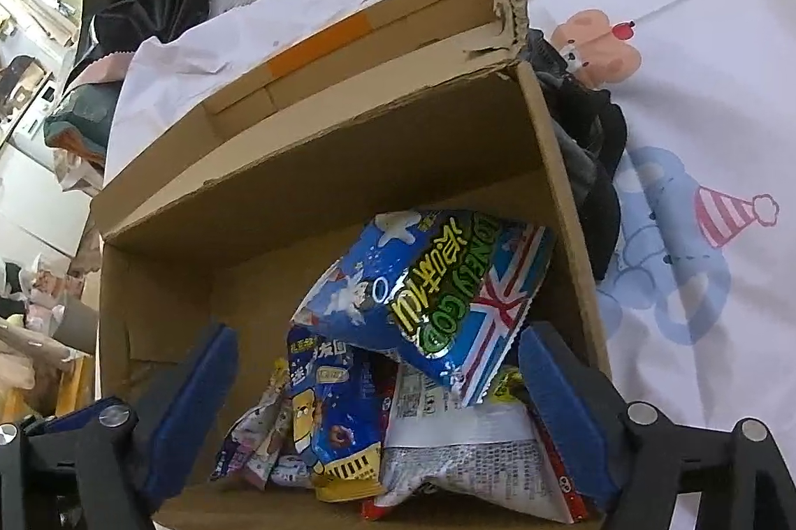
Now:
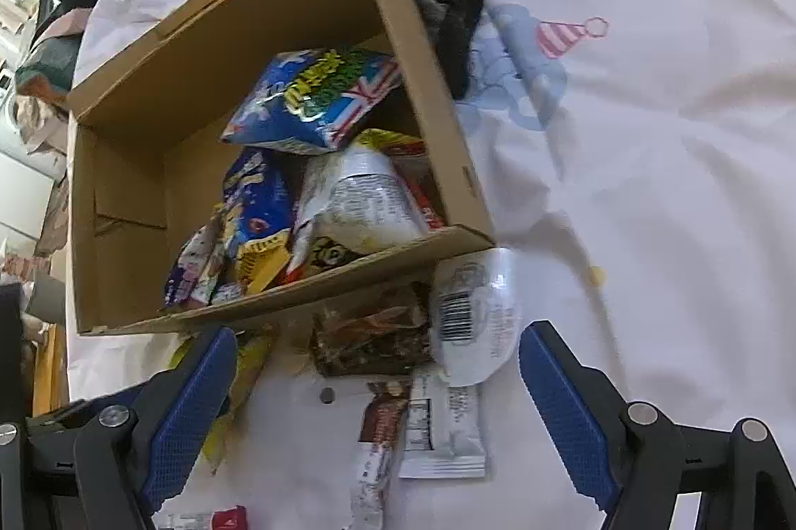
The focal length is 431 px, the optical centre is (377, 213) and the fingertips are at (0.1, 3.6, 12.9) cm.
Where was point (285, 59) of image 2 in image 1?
[387, 229]
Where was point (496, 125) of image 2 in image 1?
[640, 333]
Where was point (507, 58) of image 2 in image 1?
[654, 229]
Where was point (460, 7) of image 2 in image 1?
[598, 147]
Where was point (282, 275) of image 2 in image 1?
[368, 503]
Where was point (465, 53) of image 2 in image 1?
[614, 226]
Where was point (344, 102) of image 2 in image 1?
[475, 324]
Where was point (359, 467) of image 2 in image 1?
out of view
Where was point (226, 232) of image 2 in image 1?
[293, 414]
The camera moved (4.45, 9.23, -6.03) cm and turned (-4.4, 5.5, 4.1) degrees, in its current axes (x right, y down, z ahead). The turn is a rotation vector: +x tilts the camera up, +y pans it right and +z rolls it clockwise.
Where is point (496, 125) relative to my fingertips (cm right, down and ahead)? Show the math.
Same point in image 1: (640, 333)
Lens distortion: too large to triangulate
Depth ≈ 26.1 cm
Right of the camera ≈ 7.5 cm
Down from the camera ≈ -5.6 cm
Offset = (right, down, depth) - fingertips = (7.5, -5.6, 26.1) - (0.1, 3.6, 12.9) = (7.4, -9.2, 13.2) cm
Between the fingers? no
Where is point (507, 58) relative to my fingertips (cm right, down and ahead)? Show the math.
Same point in image 1: (654, 229)
Lens distortion: too large to triangulate
Depth ≈ 27.9 cm
Right of the camera ≈ 9.1 cm
Down from the camera ≈ -10.9 cm
Offset = (right, down, depth) - fingertips = (9.1, -10.9, 27.9) - (0.1, 3.6, 12.9) = (9.0, -14.5, 15.0) cm
Between the fingers? no
